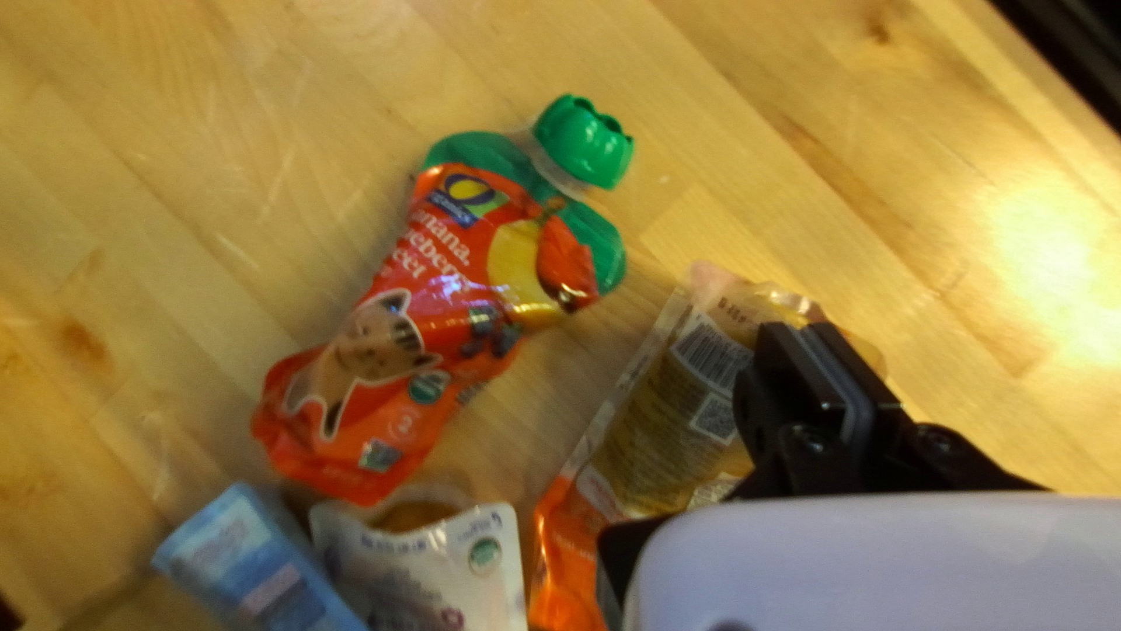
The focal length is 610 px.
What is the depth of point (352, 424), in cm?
17.9
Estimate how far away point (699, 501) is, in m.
0.190
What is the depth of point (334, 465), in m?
0.179
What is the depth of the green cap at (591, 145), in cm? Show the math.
Actual size ≈ 2.9 cm
Opposite edges: (545, 110), (625, 171)
Apparent size = √((625 − 545)² + (171 − 110)²) = 101 px
Depth = focal length × actual size ÷ apparent size = 610 × 2.9 ÷ 101 = 17.5 cm
